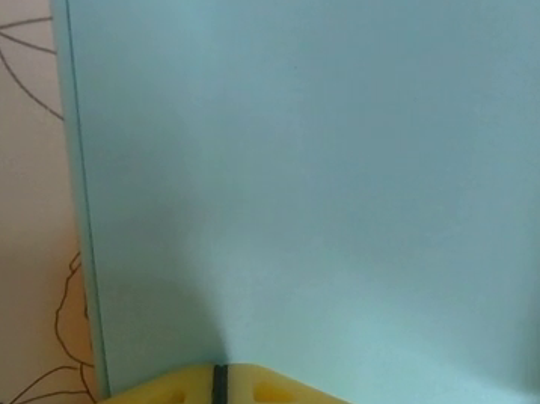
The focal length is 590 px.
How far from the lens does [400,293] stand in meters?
0.11

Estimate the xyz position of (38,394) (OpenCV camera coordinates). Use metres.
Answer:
(-0.030, 0.025, 0.074)

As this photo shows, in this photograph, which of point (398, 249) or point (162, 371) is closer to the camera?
point (162, 371)

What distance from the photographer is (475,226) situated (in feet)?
0.39

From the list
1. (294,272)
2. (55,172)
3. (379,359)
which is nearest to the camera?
(55,172)

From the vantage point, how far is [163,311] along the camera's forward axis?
0.271 feet

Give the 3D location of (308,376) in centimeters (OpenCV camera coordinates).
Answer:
(0.7, 3.1, 10.6)

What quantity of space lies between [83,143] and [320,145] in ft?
0.12

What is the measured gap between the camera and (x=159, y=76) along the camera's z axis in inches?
2.77

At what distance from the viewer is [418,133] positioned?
100 mm

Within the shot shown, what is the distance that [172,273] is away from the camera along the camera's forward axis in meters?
0.08

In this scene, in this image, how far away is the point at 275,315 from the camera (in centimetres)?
9.6

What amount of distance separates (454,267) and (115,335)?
2.70 inches

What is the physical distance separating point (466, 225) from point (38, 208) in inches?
3.18

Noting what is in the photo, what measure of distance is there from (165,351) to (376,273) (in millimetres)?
40

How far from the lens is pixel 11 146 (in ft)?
0.20

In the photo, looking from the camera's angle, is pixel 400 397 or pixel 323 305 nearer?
pixel 323 305

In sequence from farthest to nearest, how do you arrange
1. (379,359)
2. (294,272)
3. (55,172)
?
(379,359)
(294,272)
(55,172)

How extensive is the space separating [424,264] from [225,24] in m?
0.06

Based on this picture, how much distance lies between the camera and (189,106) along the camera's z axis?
0.07 m

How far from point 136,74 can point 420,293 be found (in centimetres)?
7.2

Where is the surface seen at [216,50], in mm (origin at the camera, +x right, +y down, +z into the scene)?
(-7, -19, 74)

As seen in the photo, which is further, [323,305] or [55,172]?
[323,305]
